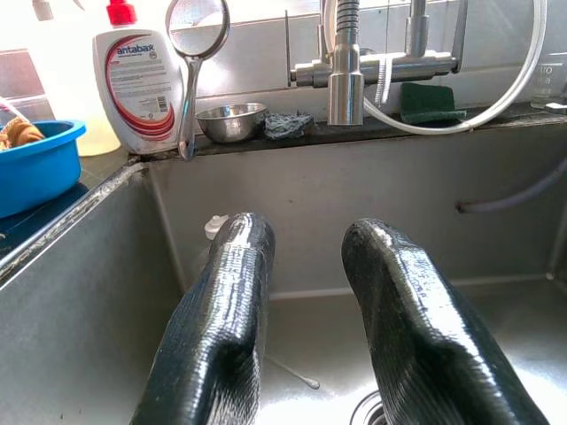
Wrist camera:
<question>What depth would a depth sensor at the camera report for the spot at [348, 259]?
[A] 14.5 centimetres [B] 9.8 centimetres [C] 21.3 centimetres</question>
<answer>B</answer>
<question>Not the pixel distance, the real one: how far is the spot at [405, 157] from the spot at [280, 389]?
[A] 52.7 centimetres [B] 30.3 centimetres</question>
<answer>B</answer>
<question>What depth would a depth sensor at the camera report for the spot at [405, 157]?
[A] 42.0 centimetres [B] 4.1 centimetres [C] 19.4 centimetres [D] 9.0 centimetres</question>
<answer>A</answer>
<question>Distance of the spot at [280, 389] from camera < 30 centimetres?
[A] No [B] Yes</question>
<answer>A</answer>
